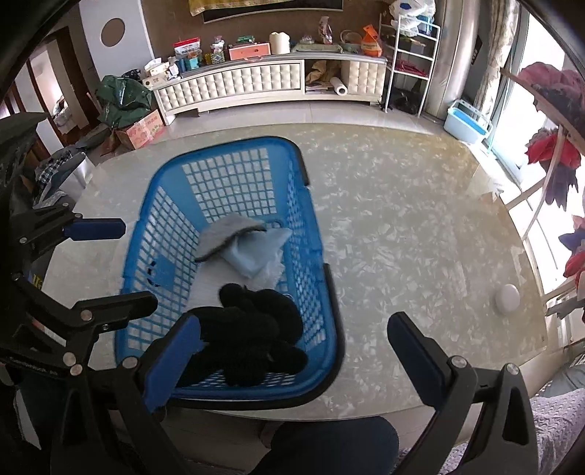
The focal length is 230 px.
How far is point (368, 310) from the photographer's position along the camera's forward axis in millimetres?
266

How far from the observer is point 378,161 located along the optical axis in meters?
0.427

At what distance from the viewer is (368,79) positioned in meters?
1.255

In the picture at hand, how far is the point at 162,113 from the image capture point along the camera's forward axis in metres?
1.352

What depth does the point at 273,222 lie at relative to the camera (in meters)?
0.342

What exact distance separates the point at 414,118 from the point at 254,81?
1202mm

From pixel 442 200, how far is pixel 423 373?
0.412 meters

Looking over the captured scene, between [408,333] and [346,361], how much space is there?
18.2cm

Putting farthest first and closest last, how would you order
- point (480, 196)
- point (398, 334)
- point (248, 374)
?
point (480, 196)
point (248, 374)
point (398, 334)

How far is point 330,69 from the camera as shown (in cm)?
140.3

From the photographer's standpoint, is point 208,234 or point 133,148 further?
point 133,148

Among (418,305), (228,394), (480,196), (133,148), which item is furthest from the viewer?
(133,148)

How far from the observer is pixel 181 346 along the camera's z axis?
84 millimetres

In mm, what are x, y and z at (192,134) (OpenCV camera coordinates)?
(-683, -720, 1326)

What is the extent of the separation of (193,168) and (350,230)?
0.787 ft

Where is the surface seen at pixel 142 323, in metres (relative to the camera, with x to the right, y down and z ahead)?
(-0.138, 0.077, 0.162)

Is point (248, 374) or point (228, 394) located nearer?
point (228, 394)

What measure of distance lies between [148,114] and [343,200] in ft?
5.502

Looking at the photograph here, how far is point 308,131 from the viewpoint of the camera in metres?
0.488

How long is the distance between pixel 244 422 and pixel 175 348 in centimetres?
66.5

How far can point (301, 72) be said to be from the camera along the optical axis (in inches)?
48.62

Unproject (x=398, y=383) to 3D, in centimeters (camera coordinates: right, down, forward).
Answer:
(13.1, 17.7, 21.0)

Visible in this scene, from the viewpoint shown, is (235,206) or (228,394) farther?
(235,206)
